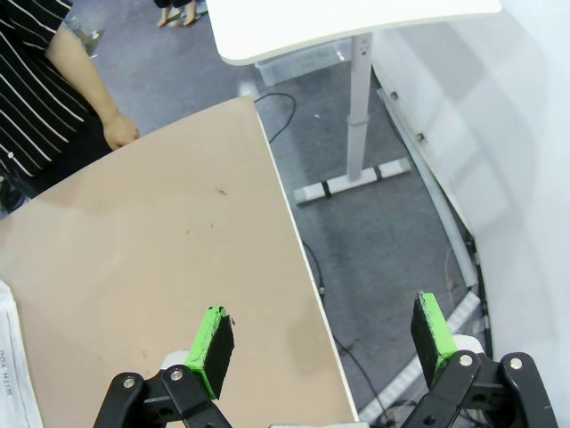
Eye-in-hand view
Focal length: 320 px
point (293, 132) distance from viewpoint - 1396 millimetres
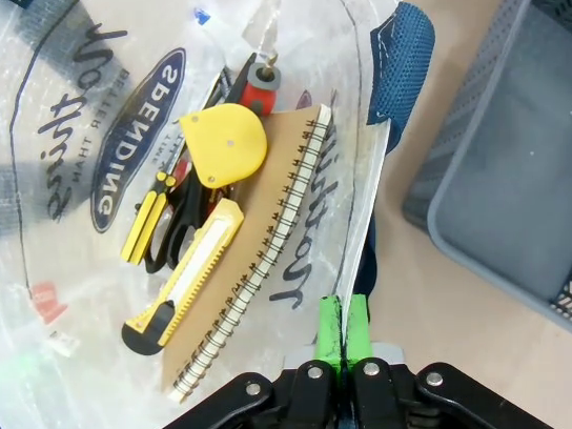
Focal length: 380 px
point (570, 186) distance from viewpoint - 346 millimetres
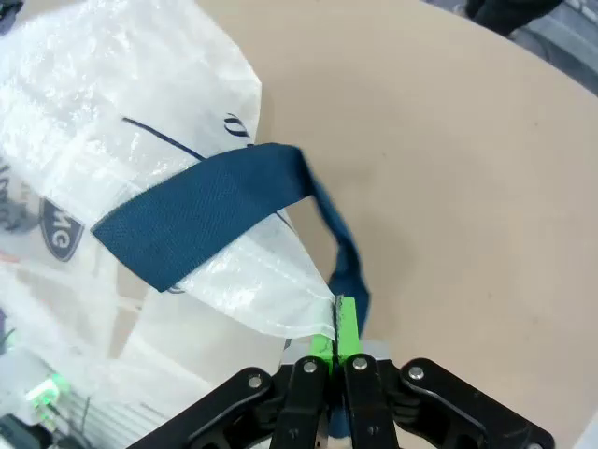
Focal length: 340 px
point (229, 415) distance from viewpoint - 83 millimetres
